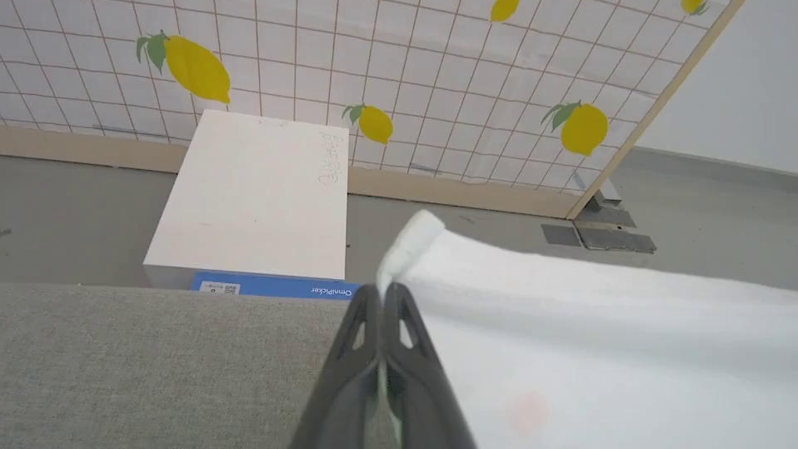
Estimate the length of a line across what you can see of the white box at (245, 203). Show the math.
True span ≈ 22.5 cm
Edge pixels: (169, 197), (346, 213)
Apparent span = √((346 − 169)² + (213 − 197)²) = 178 px
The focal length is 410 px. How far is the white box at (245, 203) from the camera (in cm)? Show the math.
Depth = focal length × true span ÷ apparent span = 410 × 22.5 ÷ 178 = 51.8 cm
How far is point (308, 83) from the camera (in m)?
0.59
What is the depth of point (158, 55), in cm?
55.1
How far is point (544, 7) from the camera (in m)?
0.52
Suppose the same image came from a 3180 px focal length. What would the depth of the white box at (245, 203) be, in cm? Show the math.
Depth = focal length × true span ÷ apparent span = 3180 × 22.5 ÷ 178 = 402.0 cm
